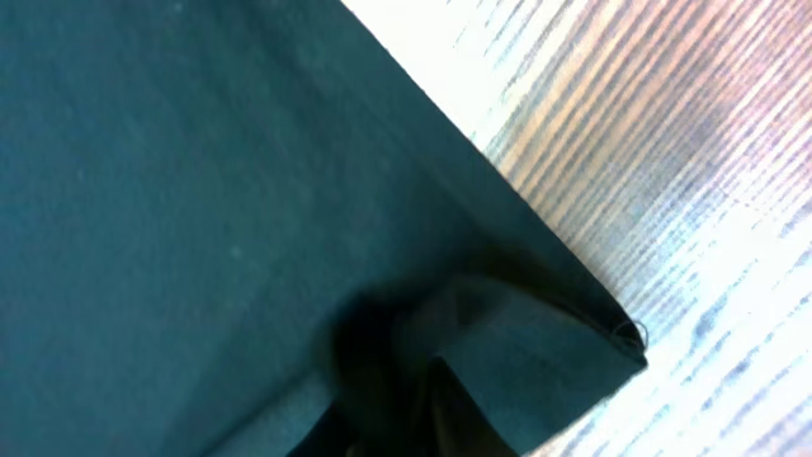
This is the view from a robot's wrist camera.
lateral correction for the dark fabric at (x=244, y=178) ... Left
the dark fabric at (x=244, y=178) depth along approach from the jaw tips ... 8.8 centimeters
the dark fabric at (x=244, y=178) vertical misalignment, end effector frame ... Up 2.0 centimeters
